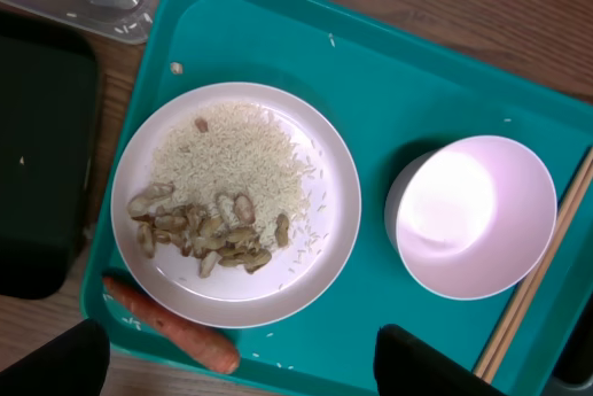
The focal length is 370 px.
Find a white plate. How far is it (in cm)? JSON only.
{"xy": [233, 300], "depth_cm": 30.9}
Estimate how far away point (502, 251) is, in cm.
29.0
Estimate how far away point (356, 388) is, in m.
0.339
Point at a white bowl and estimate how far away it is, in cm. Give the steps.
Pixel: (473, 202)
Edges: (441, 149), (509, 285)
Size in pixels = √((509 − 441)² + (285 − 149)²) = 152 px
Physical size ≈ 11.4 cm
Depth = focal length × physical size ÷ size in pixels = 370 × 11.4 ÷ 152 = 27.8 cm
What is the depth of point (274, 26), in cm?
27.5
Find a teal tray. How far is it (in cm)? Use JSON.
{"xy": [406, 96], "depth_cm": 29.2}
